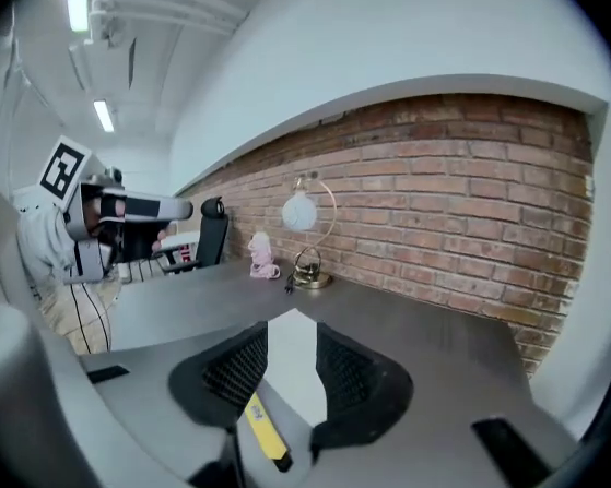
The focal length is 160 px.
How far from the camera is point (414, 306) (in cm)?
47.1

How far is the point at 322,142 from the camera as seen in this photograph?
657 millimetres

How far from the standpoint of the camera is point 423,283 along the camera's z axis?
1.609ft

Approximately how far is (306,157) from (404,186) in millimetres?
458

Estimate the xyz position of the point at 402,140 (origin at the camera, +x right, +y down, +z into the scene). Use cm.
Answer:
(33.1, -34.4, 46.0)

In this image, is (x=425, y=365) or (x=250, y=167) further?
(x=250, y=167)

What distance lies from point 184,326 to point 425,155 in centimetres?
87.0

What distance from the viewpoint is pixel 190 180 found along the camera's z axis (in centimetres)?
168.2

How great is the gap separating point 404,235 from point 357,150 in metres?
0.357

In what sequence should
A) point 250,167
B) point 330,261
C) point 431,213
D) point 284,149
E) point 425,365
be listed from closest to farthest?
point 425,365
point 431,213
point 330,261
point 284,149
point 250,167

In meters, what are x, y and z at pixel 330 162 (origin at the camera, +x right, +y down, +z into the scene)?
(0.110, -0.346, 0.654)

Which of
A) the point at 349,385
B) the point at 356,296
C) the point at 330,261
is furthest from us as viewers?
the point at 330,261

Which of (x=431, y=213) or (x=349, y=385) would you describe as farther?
(x=431, y=213)

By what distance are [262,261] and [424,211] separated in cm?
70.2

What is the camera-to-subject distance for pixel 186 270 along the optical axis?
34.39 inches

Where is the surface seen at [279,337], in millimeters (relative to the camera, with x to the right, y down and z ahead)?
(-44, 166, 265)

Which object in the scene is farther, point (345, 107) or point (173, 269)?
point (173, 269)

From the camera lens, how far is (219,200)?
3.803 feet

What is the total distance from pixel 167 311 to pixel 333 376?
1.840ft

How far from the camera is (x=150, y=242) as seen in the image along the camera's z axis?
0.160 metres

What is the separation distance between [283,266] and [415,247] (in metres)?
0.582

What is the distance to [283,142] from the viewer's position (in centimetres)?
80.5

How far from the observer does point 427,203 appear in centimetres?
45.3
